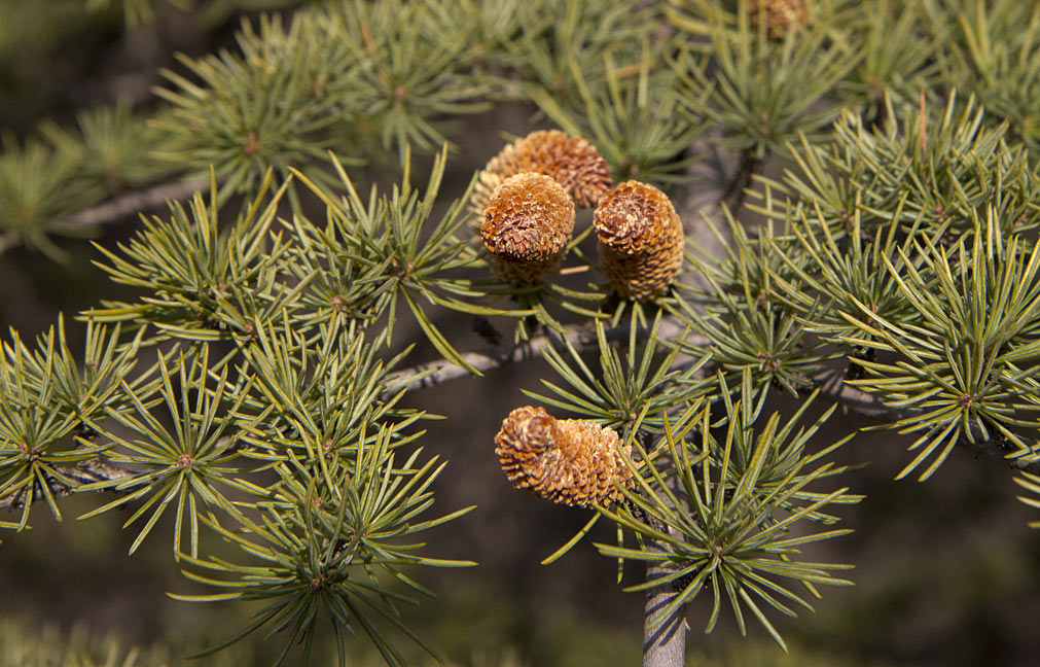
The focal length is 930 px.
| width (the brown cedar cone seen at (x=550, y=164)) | 13 millimeters |
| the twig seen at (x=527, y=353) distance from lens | 148 millimeters |
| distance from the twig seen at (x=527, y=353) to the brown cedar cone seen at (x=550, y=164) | 30 millimeters |
